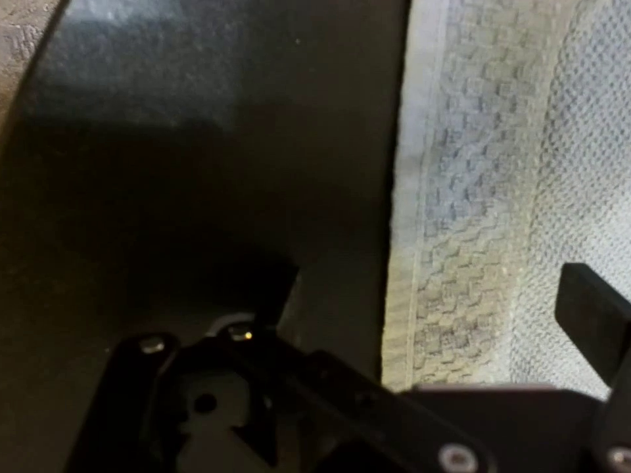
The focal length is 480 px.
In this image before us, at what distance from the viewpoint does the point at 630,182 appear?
21.7cm

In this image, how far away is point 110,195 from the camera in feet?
0.418

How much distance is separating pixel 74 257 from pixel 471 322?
0.145 metres

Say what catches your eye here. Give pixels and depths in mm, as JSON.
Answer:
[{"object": "towel", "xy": [476, 164], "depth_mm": 172}]

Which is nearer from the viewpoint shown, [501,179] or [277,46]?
[277,46]

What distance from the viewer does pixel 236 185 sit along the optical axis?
0.141m

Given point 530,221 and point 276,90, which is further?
point 530,221

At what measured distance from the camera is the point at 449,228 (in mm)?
175

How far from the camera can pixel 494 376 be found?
0.209 meters

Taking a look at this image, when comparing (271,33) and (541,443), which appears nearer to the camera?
(541,443)

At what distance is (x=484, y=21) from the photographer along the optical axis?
15.7cm

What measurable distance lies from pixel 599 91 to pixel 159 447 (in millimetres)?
202

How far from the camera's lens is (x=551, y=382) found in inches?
9.10

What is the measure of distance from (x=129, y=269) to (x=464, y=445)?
0.099 m

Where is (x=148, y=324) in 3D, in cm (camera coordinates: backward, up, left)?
(-14.1, -2.5, 4.7)

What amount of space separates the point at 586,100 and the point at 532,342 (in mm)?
108

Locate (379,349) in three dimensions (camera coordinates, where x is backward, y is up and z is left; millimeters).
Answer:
(-179, -42, -24)

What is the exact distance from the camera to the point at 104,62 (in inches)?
4.69
